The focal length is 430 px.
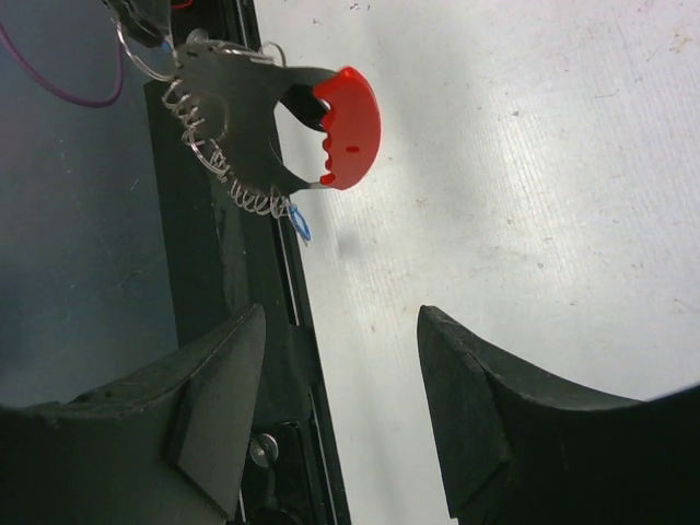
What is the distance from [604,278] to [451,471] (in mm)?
289

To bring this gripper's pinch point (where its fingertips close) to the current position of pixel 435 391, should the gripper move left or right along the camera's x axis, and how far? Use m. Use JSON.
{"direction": "right", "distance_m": 0.027}

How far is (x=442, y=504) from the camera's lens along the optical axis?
13.90 inches

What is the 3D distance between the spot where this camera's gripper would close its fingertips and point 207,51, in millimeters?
113

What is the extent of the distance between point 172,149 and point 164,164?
0.020 m

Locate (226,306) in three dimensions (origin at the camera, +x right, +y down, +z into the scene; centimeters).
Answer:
(-12.4, 4.7, 44.2)

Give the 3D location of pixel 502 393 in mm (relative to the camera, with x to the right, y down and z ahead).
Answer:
(27, 23, 74)

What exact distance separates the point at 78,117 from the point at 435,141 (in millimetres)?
462

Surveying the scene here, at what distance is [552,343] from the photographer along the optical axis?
33.9 cm

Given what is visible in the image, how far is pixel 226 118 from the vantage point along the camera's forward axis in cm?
18.8

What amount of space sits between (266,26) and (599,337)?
0.444 meters

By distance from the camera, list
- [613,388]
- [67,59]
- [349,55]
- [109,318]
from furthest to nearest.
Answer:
[67,59], [109,318], [349,55], [613,388]

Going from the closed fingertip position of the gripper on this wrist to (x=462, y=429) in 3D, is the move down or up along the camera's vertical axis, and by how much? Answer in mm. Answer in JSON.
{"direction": "down", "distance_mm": 18}

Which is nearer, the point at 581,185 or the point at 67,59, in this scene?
the point at 581,185

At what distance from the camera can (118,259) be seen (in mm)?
499

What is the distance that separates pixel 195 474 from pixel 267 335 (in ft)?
1.143

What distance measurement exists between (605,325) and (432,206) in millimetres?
167

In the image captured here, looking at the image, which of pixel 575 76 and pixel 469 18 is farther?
pixel 469 18

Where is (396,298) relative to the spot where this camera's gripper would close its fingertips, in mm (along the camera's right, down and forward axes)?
(46, 14, 236)

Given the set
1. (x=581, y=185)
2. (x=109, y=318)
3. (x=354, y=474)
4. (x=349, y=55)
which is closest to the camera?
(x=581, y=185)

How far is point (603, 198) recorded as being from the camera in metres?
0.338

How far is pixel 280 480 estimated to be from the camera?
38.9 centimetres

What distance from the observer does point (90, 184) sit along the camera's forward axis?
52.8cm

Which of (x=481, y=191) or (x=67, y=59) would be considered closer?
(x=481, y=191)

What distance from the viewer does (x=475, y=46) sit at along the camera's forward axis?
1.266ft

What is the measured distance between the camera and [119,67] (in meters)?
0.532

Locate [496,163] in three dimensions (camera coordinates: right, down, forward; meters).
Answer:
(0.127, -0.084, 0.369)
